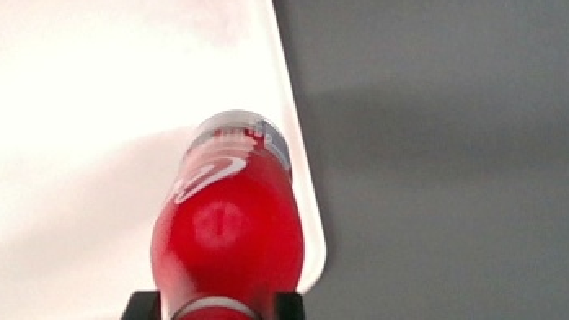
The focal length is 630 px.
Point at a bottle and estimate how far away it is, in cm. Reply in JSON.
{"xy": [227, 232], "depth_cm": 18.2}
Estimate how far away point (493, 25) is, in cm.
38.8
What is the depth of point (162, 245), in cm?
18.9
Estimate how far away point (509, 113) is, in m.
0.399
